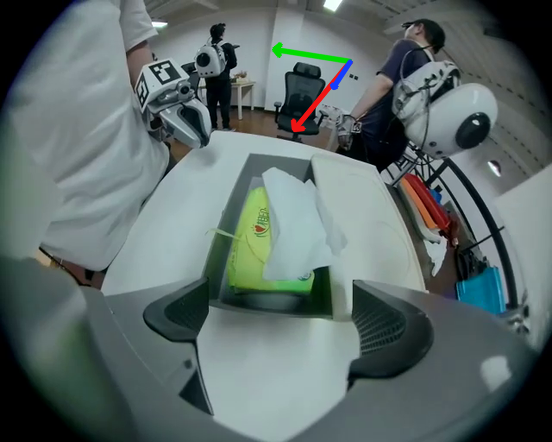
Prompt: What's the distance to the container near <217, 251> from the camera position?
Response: roughly 13.8 cm

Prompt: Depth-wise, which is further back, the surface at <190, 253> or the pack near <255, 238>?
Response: the surface at <190, 253>

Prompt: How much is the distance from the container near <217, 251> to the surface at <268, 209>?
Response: roughly 7.6 cm

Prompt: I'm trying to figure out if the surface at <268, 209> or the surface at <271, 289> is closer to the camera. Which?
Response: the surface at <271, 289>

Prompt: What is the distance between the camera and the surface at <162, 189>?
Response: roughly 23.2 cm

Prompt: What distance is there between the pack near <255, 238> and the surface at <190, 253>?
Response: roughly 12.1 cm

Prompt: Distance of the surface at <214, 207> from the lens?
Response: roughly 22.1 cm

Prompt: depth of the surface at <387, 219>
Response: roughly 15.1 cm

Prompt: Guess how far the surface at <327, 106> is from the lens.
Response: roughly 232.5 cm

